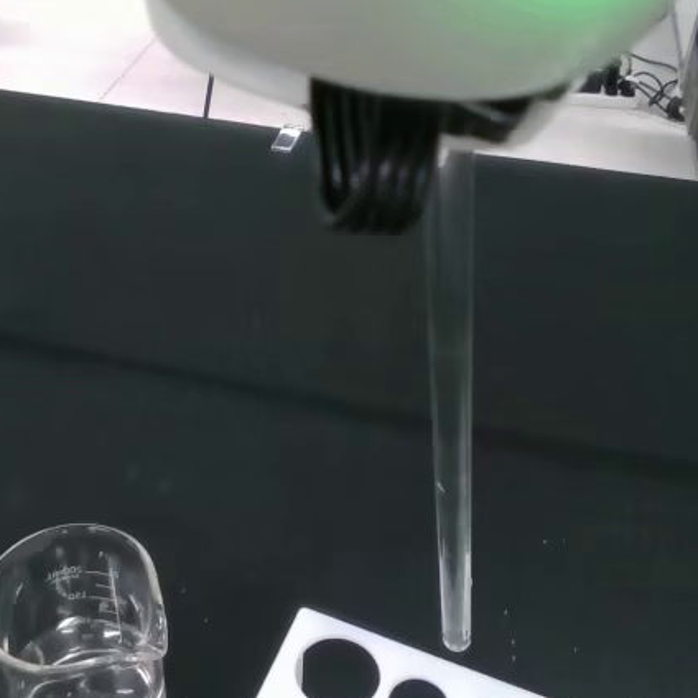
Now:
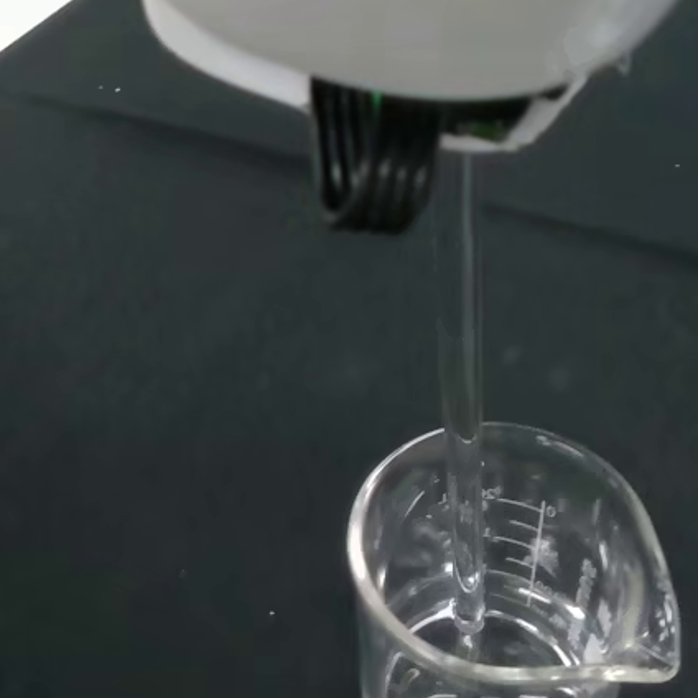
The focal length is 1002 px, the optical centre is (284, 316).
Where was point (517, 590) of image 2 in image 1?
[105, 632]
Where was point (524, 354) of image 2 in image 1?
[141, 471]
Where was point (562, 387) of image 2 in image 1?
[165, 492]
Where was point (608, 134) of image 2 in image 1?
[211, 299]
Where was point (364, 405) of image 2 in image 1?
[23, 522]
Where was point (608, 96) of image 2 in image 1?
[213, 269]
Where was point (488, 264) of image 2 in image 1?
[119, 406]
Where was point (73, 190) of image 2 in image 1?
out of view
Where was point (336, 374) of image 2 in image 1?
[3, 502]
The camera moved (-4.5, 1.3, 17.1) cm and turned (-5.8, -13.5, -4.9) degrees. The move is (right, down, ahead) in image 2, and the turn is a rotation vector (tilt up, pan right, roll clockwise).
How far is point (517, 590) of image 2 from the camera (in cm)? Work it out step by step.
In image 1: (105, 632)
Lens distortion: small
Corrected for the turn = (105, 632) rotated by (5.8, 13.5, 4.9) degrees = (323, 513)
Shift in x = 323 − 517 = -194 px
Pixels from centre = 323 − 284 = 39 px
Depth = (focal length × move right − pixels from centre × move ahead) / shift = (1002 × (-4.5) − 39 × 17.1) / (-194) = (-4509 − 666.9) / (-194) = -5175.9 / (-194) = 26.7 cm
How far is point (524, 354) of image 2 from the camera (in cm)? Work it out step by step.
In image 1: (141, 471)
Lens distortion: small
Corrected for the turn = (141, 471) rotated by (5.8, 13.5, 4.9) degrees = (370, 365)
Shift in x = 370 − 524 = -154 px
Pixels from centre = 370 − 284 = 86 px
Depth = (focal length × move right − pixels from centre × move ahead) / shift = (1002 × (-4.5) − 86 × 17.1) / (-154) = (-4509 − 1470.6) / (-154) = -5979.6 / (-154) = 38.8 cm
